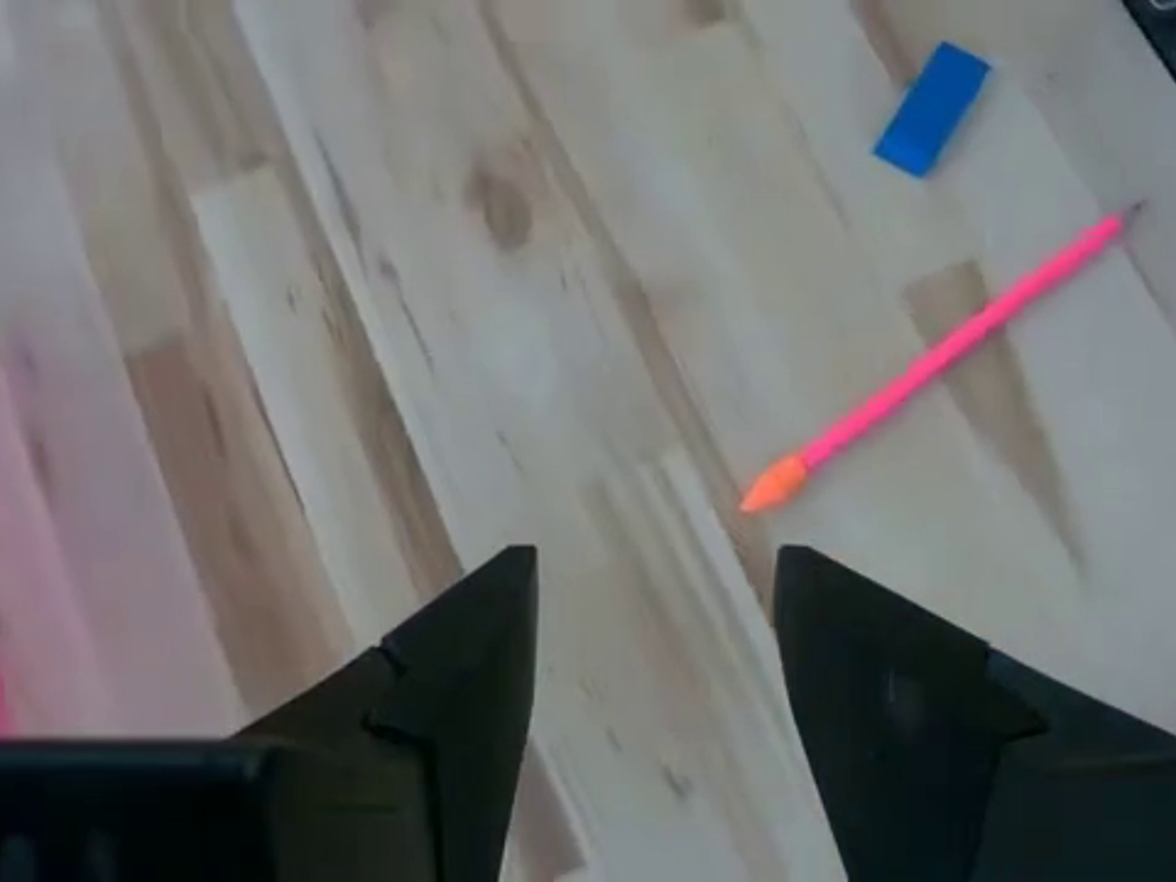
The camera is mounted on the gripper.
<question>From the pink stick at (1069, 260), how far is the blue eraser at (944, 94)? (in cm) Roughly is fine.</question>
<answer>The distance is about 8 centimeters.</answer>
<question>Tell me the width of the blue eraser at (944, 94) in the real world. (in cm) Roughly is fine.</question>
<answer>Somewhere near 2 centimeters.</answer>
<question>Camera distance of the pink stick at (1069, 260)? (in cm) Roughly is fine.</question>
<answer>Roughly 28 centimeters.</answer>
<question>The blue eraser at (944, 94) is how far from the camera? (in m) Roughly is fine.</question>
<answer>It's 0.29 meters away.</answer>
